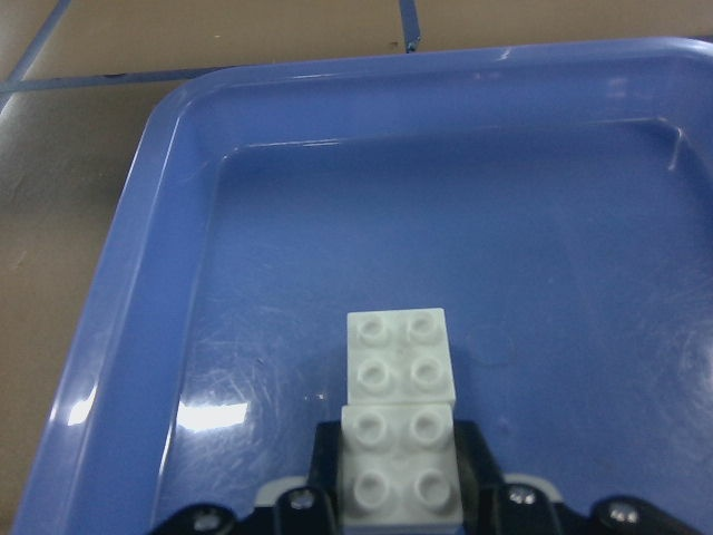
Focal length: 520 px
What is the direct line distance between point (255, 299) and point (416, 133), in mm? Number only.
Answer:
113
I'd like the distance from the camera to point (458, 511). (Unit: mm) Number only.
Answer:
131
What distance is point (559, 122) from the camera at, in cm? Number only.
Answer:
24.7
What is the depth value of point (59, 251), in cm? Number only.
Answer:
22.7
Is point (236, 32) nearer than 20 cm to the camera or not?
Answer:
no
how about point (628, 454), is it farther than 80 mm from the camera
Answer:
yes
